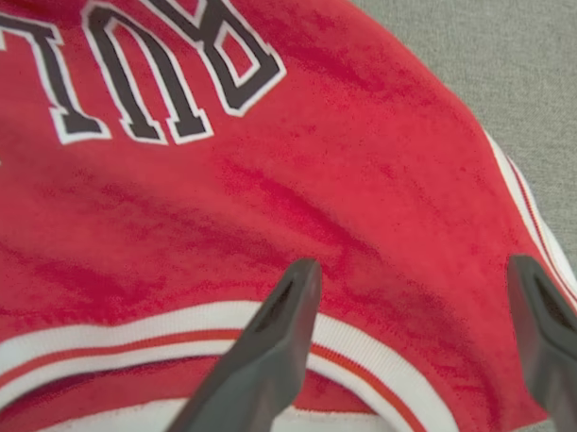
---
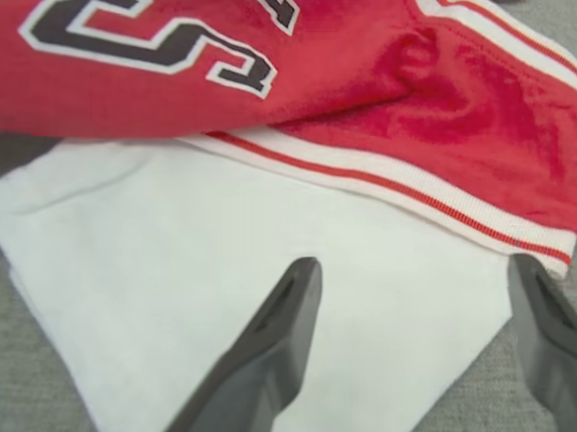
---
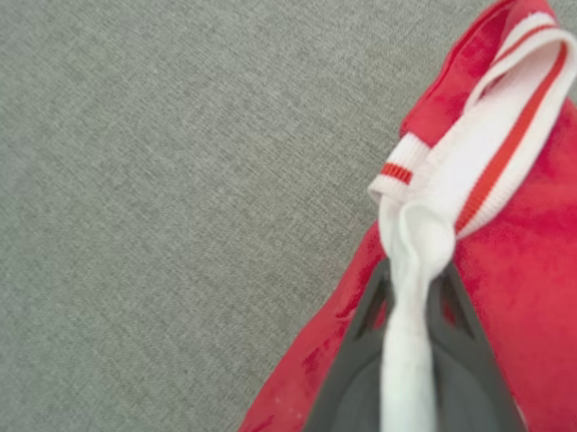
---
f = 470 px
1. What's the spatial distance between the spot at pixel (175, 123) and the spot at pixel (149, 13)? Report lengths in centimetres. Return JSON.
{"value_cm": 5.2}
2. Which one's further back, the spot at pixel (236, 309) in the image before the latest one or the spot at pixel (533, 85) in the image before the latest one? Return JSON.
{"value": "spot at pixel (533, 85) in the image before the latest one"}
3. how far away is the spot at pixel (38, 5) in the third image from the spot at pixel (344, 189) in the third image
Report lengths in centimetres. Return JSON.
{"value_cm": 15.7}
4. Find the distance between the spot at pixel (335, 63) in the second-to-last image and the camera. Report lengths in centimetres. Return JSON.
{"value_cm": 16.9}
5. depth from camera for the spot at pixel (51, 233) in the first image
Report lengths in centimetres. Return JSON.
{"value_cm": 14.5}
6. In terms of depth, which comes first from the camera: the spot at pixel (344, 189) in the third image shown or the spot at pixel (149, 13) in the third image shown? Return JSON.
{"value": "spot at pixel (344, 189) in the third image shown"}
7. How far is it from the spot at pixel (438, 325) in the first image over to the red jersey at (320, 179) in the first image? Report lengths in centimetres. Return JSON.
{"value_cm": 6.2}
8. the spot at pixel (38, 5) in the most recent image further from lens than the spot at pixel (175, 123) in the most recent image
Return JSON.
{"value": true}
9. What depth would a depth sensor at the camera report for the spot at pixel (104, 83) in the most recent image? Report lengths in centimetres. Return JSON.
{"value_cm": 19.6}
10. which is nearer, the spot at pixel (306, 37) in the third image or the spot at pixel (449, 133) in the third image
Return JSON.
{"value": "spot at pixel (449, 133) in the third image"}
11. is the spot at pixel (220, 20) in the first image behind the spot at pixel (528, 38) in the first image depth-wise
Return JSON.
{"value": false}
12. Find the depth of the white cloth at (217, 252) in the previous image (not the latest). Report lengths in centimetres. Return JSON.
{"value_cm": 14.4}
